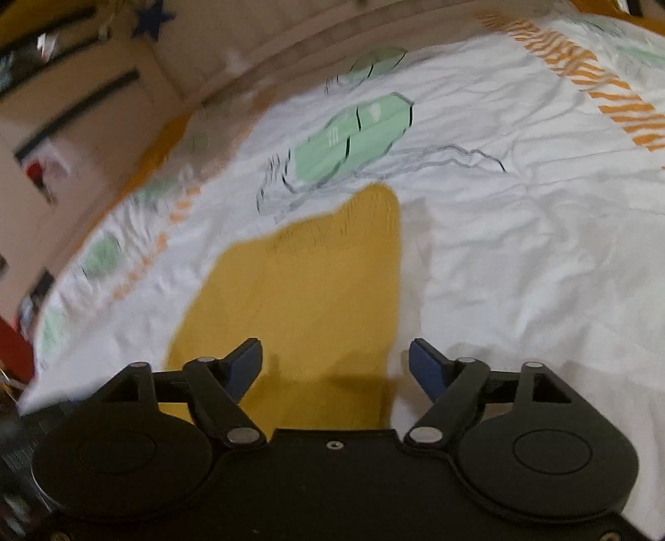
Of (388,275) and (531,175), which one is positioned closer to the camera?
(388,275)

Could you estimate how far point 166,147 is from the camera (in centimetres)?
101.0

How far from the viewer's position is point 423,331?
0.178m

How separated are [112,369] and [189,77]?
141.4cm

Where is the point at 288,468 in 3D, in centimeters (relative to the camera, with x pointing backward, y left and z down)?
(-4.8, 0.9, 3.6)

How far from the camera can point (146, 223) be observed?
688 mm

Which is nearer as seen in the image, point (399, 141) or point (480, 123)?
point (480, 123)

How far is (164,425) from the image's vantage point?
0.177 ft

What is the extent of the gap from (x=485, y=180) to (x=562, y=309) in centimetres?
14.9

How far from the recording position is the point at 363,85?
25.51 inches

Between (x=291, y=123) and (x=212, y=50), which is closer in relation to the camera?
(x=291, y=123)

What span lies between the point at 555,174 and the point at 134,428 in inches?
12.19

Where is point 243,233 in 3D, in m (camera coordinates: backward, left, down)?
(-0.421, 0.131, -0.057)

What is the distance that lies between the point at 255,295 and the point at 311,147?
352 mm

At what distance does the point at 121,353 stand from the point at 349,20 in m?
1.247

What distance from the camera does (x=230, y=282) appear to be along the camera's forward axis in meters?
0.287

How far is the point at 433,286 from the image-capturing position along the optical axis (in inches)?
7.84

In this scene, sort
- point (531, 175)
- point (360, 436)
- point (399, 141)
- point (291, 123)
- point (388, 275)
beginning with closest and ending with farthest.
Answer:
1. point (360, 436)
2. point (388, 275)
3. point (531, 175)
4. point (399, 141)
5. point (291, 123)

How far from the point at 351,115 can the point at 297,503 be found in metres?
0.557

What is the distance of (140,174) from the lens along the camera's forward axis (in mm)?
939

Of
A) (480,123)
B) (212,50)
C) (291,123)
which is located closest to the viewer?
(480,123)

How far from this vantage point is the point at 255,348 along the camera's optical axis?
0.128 m

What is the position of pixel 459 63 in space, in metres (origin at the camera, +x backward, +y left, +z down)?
(-0.487, -0.248, -0.423)
